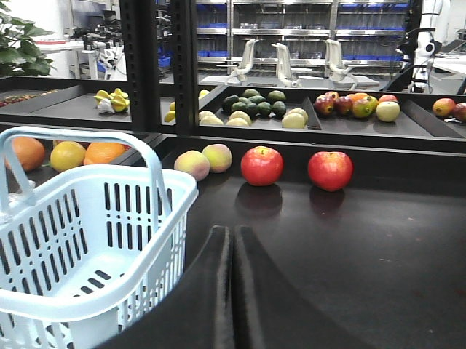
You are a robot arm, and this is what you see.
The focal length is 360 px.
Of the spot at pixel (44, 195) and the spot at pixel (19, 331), the spot at pixel (44, 195) is higher.
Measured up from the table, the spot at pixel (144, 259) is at 15.1 cm.
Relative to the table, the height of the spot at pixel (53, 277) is 3.3 cm.
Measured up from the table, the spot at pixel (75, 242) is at 4.0 cm.
